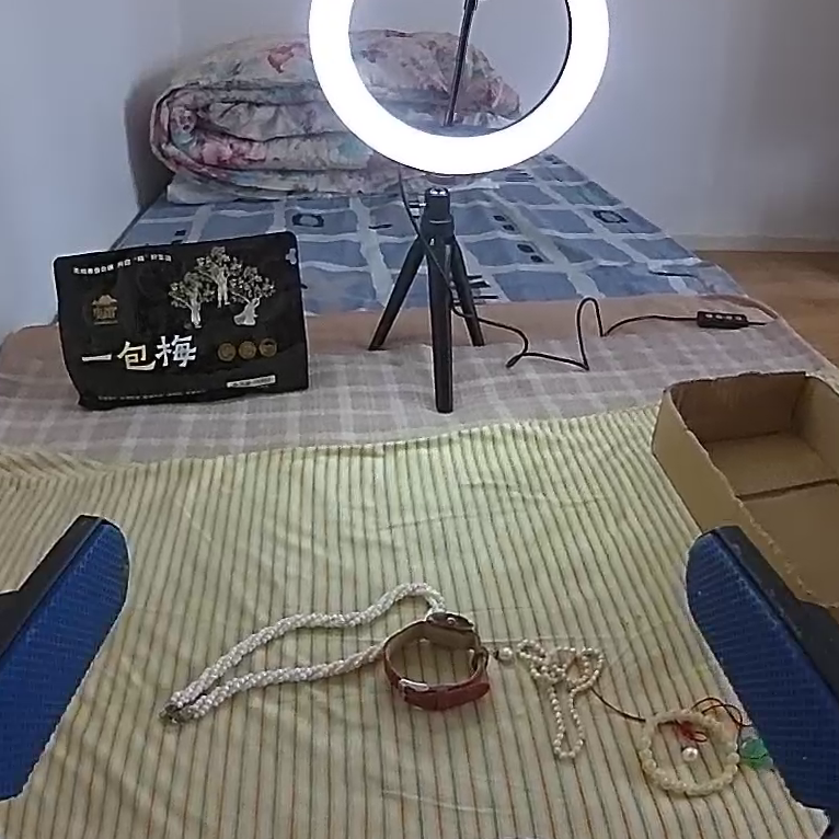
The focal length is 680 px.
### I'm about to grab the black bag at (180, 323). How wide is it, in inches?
5.9 in

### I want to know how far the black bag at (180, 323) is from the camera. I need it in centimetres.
Maybe 60.3 cm.

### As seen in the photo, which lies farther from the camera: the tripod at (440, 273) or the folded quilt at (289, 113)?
The folded quilt is deeper.

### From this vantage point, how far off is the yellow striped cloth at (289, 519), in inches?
18.8 in, roughly.

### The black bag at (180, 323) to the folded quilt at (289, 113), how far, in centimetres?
77.8 cm or so.

